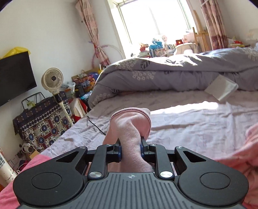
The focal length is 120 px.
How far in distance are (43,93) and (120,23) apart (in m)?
2.171

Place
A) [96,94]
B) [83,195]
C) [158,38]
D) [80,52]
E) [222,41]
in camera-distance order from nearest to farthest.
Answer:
[83,195] → [96,94] → [222,41] → [80,52] → [158,38]

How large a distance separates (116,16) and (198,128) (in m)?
2.810

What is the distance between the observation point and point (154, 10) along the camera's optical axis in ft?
6.816

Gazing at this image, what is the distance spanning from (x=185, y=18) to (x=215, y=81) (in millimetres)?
2519

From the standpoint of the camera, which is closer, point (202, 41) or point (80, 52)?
point (202, 41)

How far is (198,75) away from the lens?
563 mm

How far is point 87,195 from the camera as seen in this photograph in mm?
41

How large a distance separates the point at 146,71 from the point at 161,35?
2298 mm

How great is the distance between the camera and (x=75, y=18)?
1.854 metres

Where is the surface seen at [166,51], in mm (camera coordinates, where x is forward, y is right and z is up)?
(2341, 761, 1294)

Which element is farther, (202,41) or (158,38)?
(158,38)

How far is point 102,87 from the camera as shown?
82.0 cm

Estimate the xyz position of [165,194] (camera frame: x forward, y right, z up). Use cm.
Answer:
(4.2, 1.5, -3.7)

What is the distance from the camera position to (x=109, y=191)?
0.148 feet

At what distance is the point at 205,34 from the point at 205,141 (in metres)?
2.072

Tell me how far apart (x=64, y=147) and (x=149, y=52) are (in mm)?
2609

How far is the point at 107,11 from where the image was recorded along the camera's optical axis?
1.763 meters

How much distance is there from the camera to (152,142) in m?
0.329

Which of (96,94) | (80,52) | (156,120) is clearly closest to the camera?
(156,120)

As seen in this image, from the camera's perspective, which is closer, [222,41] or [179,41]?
[222,41]

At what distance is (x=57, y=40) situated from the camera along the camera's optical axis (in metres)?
1.497

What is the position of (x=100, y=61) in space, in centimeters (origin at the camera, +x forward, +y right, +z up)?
(218.7, -61.1, 98.3)
